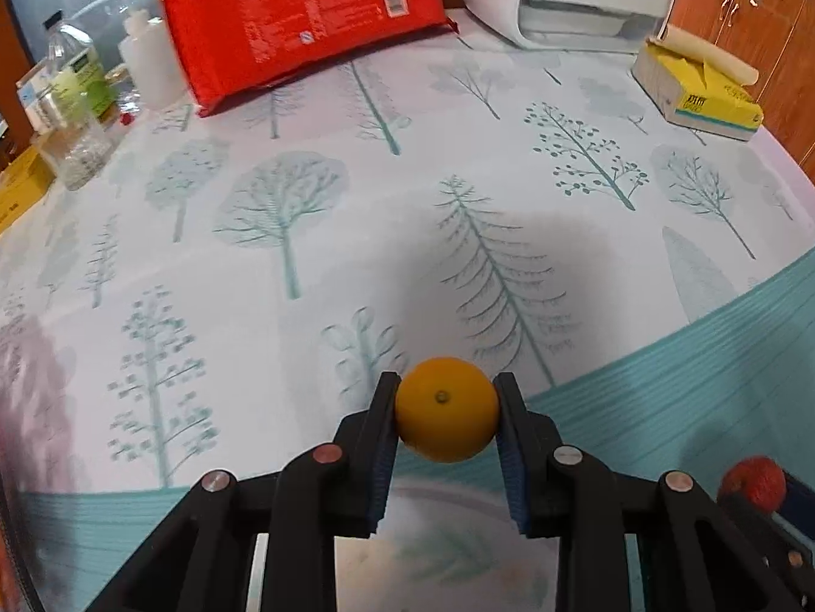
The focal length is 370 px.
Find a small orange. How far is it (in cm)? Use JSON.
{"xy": [448, 411], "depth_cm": 9.1}
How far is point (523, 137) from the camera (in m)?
0.266
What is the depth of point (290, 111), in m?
0.284
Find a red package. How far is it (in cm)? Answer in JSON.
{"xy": [262, 8], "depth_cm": 23.5}
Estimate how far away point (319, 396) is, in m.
0.168
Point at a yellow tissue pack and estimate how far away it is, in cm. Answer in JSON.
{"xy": [694, 95], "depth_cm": 26.2}
